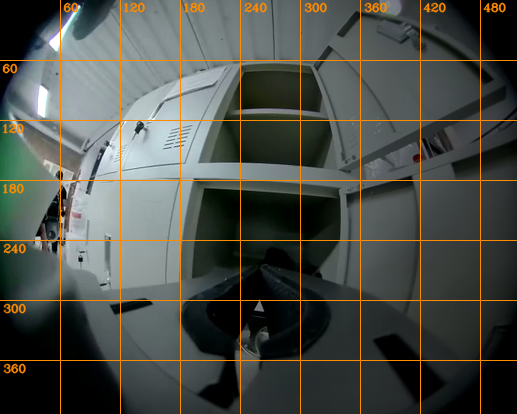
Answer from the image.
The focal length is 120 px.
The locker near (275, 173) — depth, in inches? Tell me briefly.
The locker near (275, 173) sits 7.2 inches from the camera.
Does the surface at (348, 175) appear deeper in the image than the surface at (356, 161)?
Yep
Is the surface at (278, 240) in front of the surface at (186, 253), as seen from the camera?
Nope
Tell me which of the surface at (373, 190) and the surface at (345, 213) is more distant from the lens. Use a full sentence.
Of the pair the surface at (373, 190) and the surface at (345, 213), the one farther out is the surface at (345, 213).
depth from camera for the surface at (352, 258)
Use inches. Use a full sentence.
From the lens, the surface at (352, 258) is about 5.6 inches away.
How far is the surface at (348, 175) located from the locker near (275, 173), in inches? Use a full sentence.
The real-world distance between the surface at (348, 175) and the locker near (275, 173) is approximately 4.8 inches.
